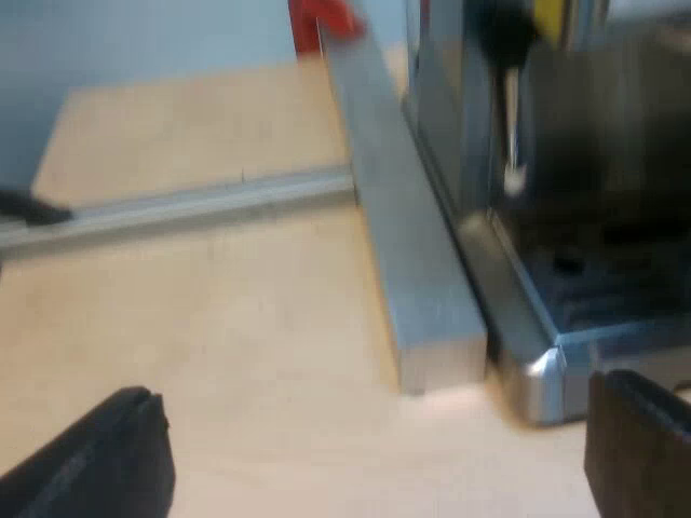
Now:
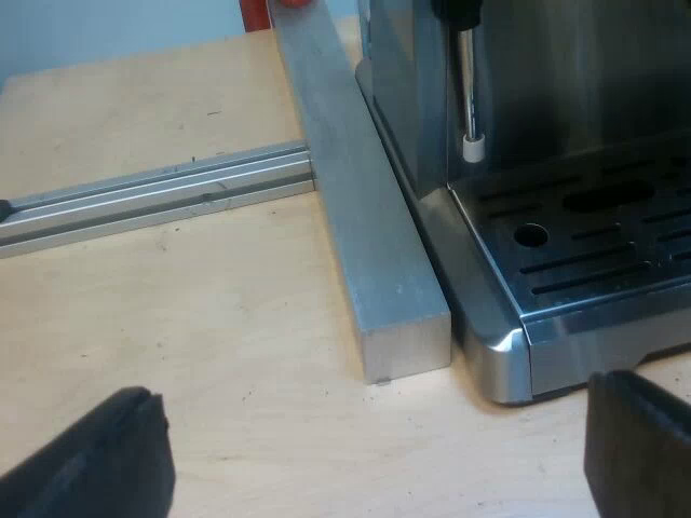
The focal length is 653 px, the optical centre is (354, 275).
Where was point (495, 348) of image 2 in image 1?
[529, 367]
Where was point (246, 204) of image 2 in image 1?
[291, 220]
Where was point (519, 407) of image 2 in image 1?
[552, 426]
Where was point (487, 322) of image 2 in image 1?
[522, 342]
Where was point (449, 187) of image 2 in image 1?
[490, 213]
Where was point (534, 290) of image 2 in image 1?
[570, 315]
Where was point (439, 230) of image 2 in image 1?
[478, 253]
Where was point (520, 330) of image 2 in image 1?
[555, 352]
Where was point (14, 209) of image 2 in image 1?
[73, 213]
